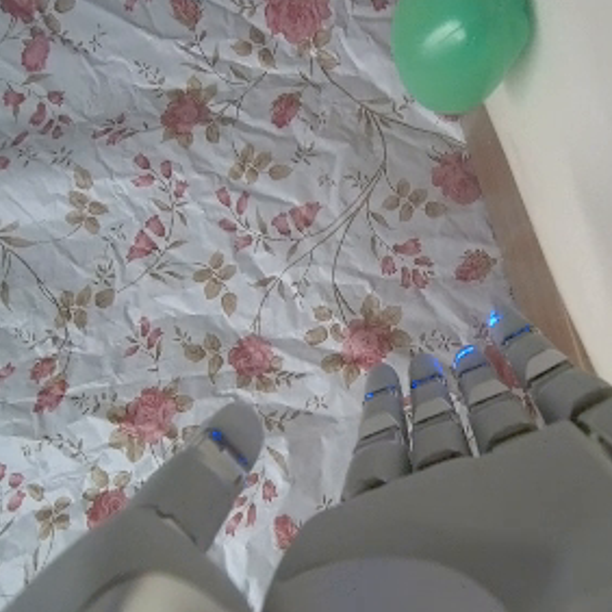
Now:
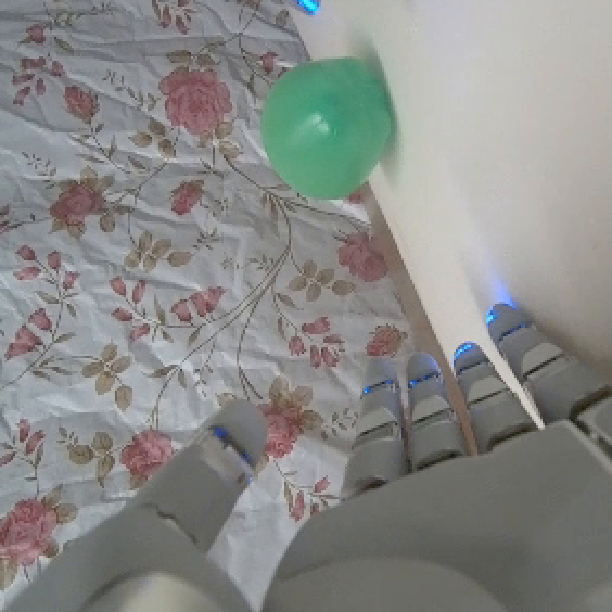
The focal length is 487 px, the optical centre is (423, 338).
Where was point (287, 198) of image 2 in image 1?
[382, 113]
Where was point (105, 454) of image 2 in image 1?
[214, 354]
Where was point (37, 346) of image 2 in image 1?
[154, 250]
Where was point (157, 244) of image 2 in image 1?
[258, 156]
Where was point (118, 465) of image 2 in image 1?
[226, 365]
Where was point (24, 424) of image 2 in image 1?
[145, 321]
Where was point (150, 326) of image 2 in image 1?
[253, 237]
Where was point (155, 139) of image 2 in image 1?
[255, 48]
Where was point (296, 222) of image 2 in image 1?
[391, 139]
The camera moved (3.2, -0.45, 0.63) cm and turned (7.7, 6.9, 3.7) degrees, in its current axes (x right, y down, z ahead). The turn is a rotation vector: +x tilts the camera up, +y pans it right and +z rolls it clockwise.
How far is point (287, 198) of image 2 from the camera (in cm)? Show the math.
Same point in image 1: (382, 113)
Lens distortion: small, but non-square pixels can throw off triangulation
Depth by eye ≈ 57.9 cm
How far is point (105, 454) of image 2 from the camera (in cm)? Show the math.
Same point in image 1: (214, 354)
Lens distortion: small, but non-square pixels can throw off triangulation
Depth by eye ≈ 48.1 cm
